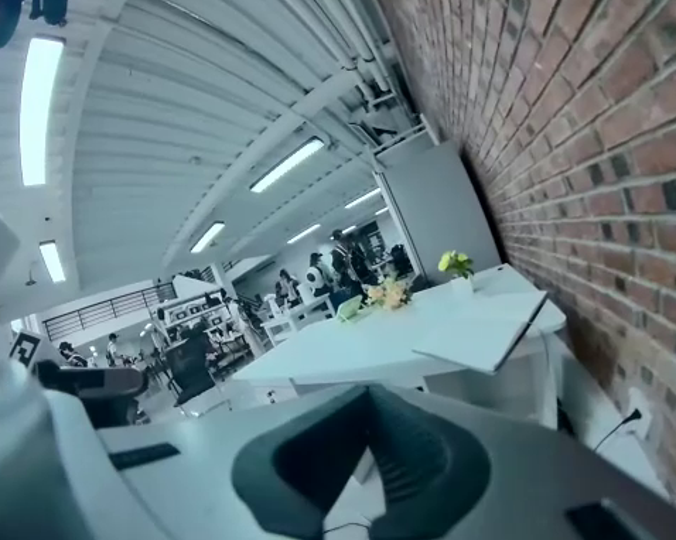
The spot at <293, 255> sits 4.65 m from the camera.
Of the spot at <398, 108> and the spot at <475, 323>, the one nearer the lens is the spot at <475, 323>.
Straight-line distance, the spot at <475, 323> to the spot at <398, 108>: 2.73 m.
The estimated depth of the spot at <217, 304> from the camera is 4.74 m.
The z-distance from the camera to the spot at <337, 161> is 3.76 m.
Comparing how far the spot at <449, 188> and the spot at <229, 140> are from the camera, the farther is the spot at <229, 140>.
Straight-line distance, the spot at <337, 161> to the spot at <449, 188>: 3.07 m.
